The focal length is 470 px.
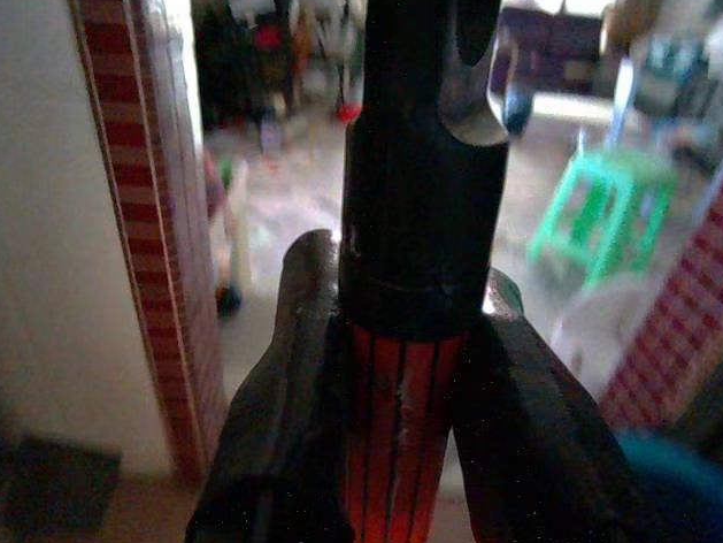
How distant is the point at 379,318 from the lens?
67mm

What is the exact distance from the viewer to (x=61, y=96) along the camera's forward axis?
51.4cm

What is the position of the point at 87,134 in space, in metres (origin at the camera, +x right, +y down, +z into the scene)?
(-0.313, -0.157, 0.536)

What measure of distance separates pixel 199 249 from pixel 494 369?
733mm

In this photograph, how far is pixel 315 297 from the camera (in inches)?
2.94

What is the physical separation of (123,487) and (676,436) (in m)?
1.083

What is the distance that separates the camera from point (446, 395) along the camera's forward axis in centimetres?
7.6

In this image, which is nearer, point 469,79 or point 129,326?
point 469,79

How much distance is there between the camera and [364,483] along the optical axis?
0.088 m

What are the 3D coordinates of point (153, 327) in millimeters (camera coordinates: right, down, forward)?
(-307, 82, 693)

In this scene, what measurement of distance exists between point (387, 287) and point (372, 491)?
1.84 inches

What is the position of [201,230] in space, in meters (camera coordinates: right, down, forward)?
(-0.257, -0.066, 0.754)

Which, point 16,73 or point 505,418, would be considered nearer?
point 505,418

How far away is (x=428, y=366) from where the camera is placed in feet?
0.230

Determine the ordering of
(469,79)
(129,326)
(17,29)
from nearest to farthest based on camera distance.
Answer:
(469,79), (17,29), (129,326)

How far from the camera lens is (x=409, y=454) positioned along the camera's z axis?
8.2cm

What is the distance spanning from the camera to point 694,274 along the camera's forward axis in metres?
0.858

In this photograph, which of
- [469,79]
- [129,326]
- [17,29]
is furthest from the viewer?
[129,326]

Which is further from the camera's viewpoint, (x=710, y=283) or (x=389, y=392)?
(x=710, y=283)

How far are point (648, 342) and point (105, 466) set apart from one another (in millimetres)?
1097

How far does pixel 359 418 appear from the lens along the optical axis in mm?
80

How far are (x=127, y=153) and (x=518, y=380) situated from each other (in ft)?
1.902

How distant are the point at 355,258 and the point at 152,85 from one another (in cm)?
53.4
